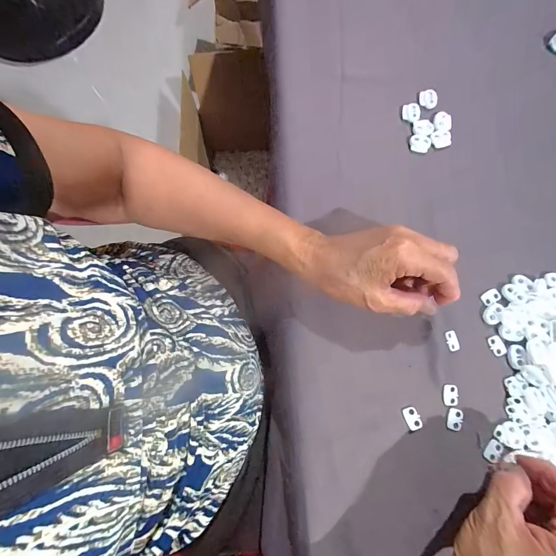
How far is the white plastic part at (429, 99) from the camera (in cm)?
35.8
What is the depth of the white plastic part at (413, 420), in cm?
28.6
